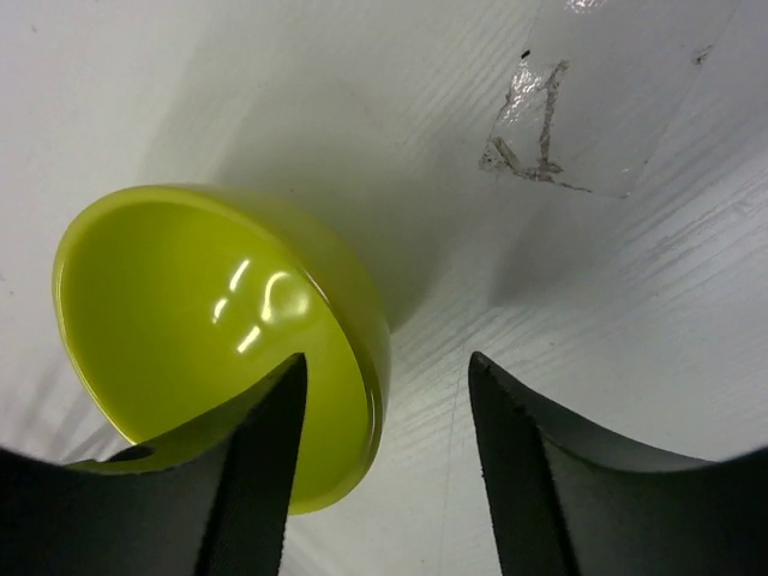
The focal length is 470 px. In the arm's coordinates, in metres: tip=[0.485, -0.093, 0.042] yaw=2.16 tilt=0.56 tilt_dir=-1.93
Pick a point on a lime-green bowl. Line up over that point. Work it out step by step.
Lime-green bowl: pixel (187, 293)
Where the gripper would land: (417, 313)
Gap right in the image ≈ -0.079 m
Gap up in the image ≈ 0.007 m
Image right, in the arm's axes = (cos(yaw), sin(yaw)) = (cos(2.16), sin(2.16)) = (-0.556, 0.831)
Image up, in the arm's axes = (-sin(yaw), cos(yaw)) = (-0.831, -0.556)
Move = gap right × image right + gap up × image up = -0.079 × (-0.556, 0.831) + 0.007 × (-0.831, -0.556) = (0.038, -0.070) m
New position = tip + move = (0.485, -0.093) + (0.038, -0.070) = (0.523, -0.163) m
Distance to move = √(0.038² + (-0.070)²) = 0.080 m
Lined up before the move (within 0.02 m)? 0.080 ≥ 0.02, so no
